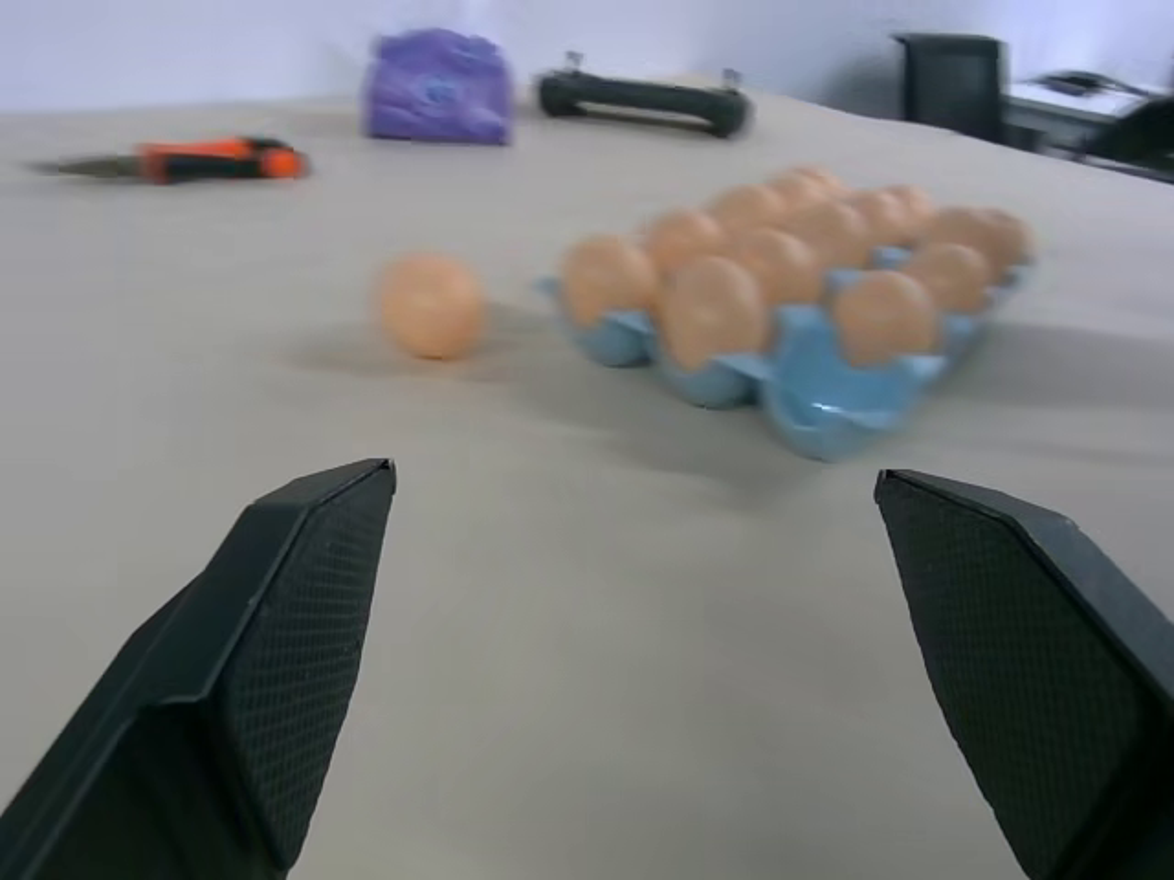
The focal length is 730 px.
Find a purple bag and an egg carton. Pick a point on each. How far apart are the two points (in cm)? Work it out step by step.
Purple bag: pixel (437, 83), depth ≈ 57.2 cm
Egg carton: pixel (826, 404), depth ≈ 24.2 cm
Difference in the image plane ≈ 33.9 cm
Depth difference = 57.2 - 24.2 = 33.0 cm
Total distance = √(difference in the image plane² + depth difference²) = √(33.9² + 33.0²) = 47.3 cm
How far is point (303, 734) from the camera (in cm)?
7.0
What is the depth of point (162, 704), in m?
0.056
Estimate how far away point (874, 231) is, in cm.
34.4
